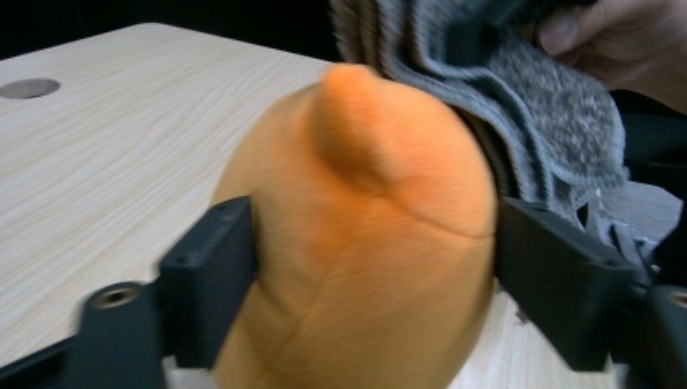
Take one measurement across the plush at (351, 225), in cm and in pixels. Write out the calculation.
Real size ≈ 6.1 cm
Opposite edges: (254, 224), (494, 227)
Size in pixels = √((494 − 254)² + (227 − 224)²) = 240 px
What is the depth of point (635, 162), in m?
0.281
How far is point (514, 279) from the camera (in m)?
0.086
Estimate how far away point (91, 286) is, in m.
0.189
